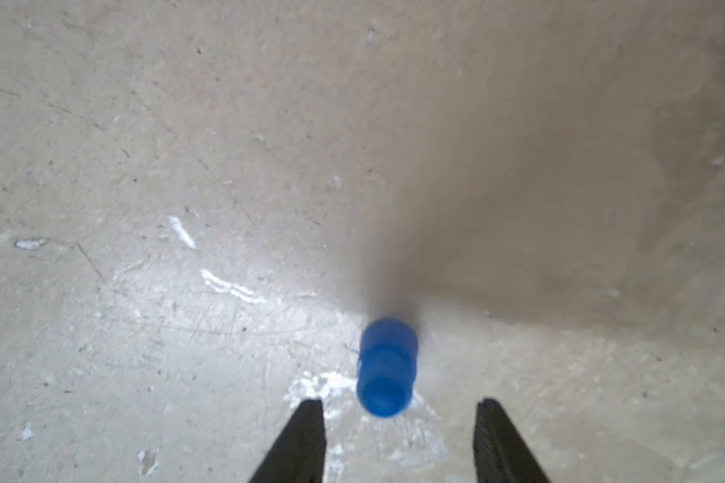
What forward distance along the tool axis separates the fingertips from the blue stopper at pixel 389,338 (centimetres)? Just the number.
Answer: 2.1
